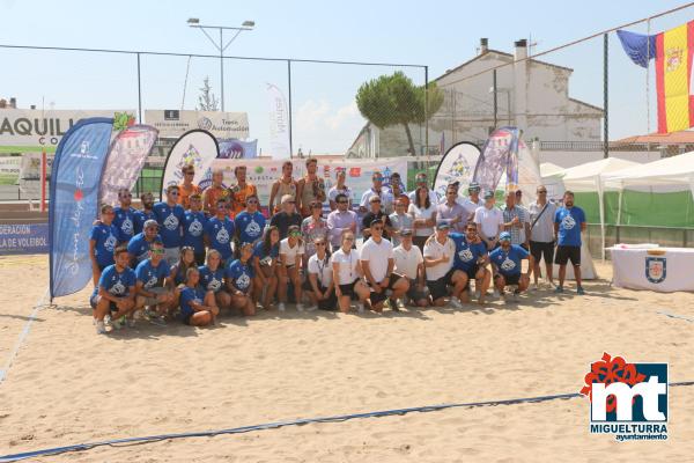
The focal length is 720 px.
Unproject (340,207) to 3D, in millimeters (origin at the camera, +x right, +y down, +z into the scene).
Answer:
(-78, -292, 8836)

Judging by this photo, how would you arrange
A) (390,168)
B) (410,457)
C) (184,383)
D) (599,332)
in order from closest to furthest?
(410,457) < (184,383) < (599,332) < (390,168)

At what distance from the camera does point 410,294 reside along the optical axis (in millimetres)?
8719

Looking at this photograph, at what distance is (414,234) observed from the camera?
30.5ft

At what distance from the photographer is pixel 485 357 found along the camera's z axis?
20.2 feet

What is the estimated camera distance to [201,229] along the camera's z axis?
828 cm

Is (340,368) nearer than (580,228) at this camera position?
Yes

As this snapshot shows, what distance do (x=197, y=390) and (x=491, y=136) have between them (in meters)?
7.24

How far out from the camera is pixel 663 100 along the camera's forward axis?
1024 centimetres

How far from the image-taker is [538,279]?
10492 millimetres

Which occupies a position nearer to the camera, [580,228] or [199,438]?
[199,438]

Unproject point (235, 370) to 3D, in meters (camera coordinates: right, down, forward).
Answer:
(-0.90, 1.13, 5.81)

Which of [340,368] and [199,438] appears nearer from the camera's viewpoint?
[199,438]

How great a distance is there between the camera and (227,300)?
798 cm

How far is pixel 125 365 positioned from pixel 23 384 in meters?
0.82

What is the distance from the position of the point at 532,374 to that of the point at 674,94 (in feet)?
20.4

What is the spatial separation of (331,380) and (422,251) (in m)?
4.06

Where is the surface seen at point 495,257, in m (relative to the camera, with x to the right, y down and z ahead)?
(1.88, 0.33, 9.09)

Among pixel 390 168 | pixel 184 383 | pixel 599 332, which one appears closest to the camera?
pixel 184 383

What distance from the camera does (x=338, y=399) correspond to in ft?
16.3

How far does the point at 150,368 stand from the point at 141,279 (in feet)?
6.00

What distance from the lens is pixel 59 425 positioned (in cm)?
453

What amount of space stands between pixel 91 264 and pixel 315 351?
3.40m
